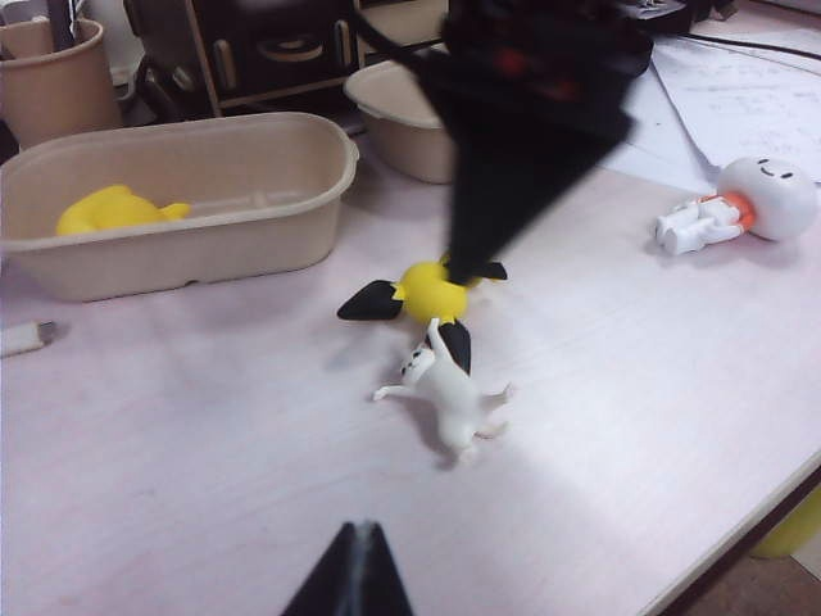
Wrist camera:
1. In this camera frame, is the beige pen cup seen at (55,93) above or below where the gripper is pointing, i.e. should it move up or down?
up
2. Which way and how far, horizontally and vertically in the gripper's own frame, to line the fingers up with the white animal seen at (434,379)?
0.013 m right, 0.059 m down
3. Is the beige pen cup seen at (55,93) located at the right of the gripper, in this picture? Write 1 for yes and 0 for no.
0
